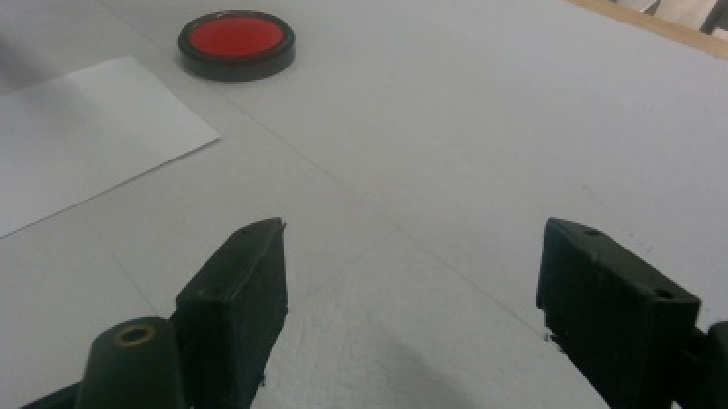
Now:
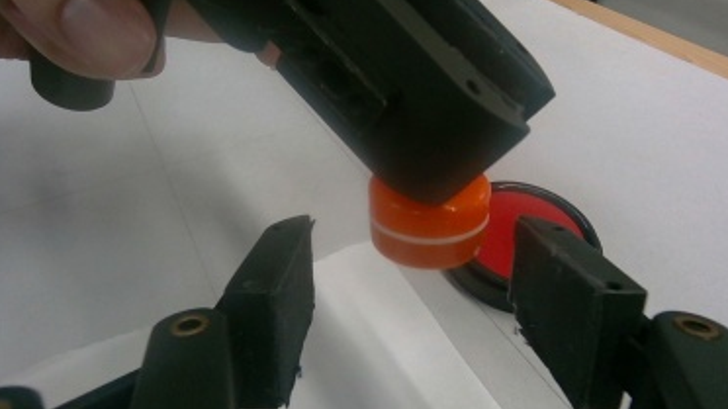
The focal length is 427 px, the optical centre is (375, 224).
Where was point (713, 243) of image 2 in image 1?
[386, 39]
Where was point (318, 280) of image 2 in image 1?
[79, 80]
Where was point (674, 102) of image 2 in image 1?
out of view
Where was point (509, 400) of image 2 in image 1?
[212, 119]
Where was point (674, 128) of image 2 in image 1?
out of view
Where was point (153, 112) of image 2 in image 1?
out of view
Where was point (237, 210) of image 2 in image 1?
[13, 50]
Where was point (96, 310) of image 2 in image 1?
out of view
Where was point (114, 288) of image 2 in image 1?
out of view
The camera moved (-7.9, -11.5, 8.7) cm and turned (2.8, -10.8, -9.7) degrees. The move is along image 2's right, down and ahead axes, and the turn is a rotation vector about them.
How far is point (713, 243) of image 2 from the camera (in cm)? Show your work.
Same point in image 1: (386, 39)
Lens distortion: small
Without the rotation = (386, 39) rotated by (-2.8, 10.8, 9.7) degrees = (496, 70)
Disparity in x = 496 - 713 = -217 px
Pixels from centre = 496 - 375 = 121 px
Depth = (focal length * move right - pixels from centre * move ahead) / disparity = (427 * (-7.9) - 121 * 8.7) / (-217) = (-3373.3 - 1052.7) / (-217) = -4426 / (-217) = 20.4 cm
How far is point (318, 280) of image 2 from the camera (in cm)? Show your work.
Same point in image 1: (79, 80)
Lens distortion: small
Without the rotation = (79, 80) rotated by (-2.8, 10.8, 9.7) degrees = (211, 79)
Disparity in y = 79 - 280 = -201 px
Pixels from centre = 79 - 224 = -145 px
Depth = (focal length * move down - pixels from centre * move ahead) / disparity = (427 * (-11.5) - (-145) * 8.7) / (-201) = (-4910.5 - (-1261.5)) / (-201) = -3649 / (-201) = 18.2 cm
